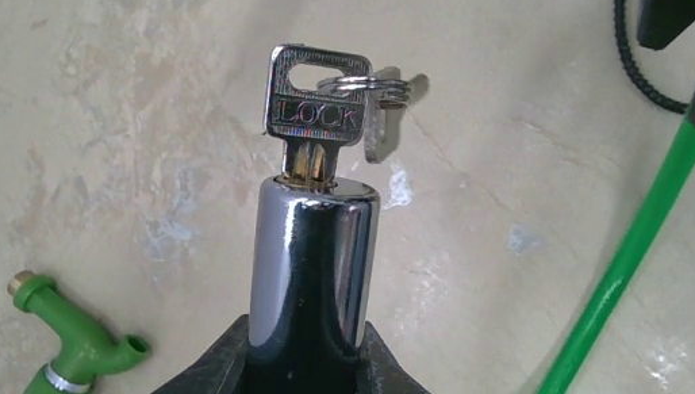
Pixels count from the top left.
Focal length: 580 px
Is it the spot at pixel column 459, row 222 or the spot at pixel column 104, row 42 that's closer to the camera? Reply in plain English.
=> It looks like the spot at pixel column 459, row 222 is nearer.
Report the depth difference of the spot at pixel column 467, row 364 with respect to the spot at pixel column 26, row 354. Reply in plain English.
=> Around -94 mm, I think.
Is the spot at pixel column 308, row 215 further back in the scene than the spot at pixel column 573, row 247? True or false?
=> False.
